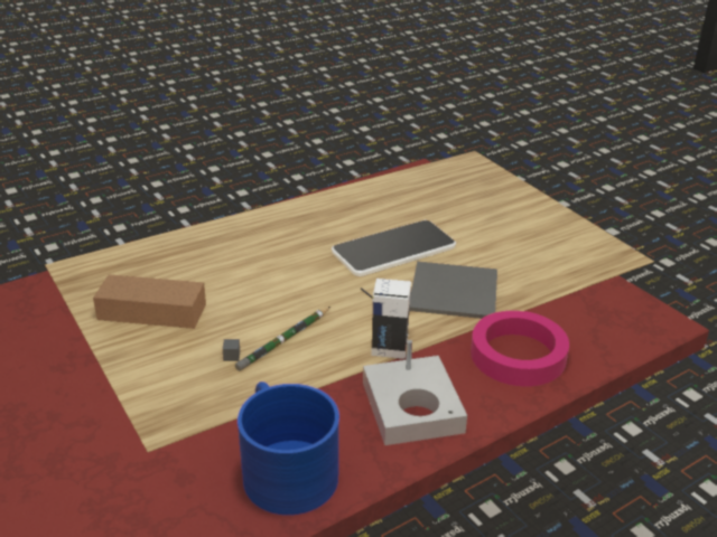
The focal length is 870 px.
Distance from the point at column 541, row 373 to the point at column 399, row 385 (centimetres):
15 cm
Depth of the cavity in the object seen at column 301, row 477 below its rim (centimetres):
7 cm
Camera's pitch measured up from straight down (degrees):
57 deg
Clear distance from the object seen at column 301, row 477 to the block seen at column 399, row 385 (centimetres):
5 cm
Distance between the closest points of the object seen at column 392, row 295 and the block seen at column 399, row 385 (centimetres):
3 cm
